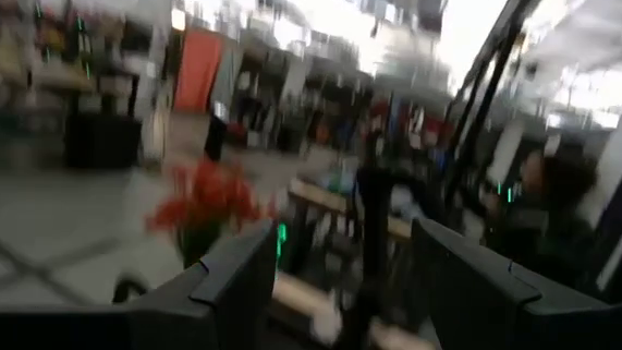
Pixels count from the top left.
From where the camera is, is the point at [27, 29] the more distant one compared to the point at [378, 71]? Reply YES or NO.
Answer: NO.
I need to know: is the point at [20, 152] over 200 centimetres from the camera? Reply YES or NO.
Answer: YES.
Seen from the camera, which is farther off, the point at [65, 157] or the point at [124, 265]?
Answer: The point at [65, 157].
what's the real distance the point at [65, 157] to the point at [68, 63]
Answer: 87 centimetres.
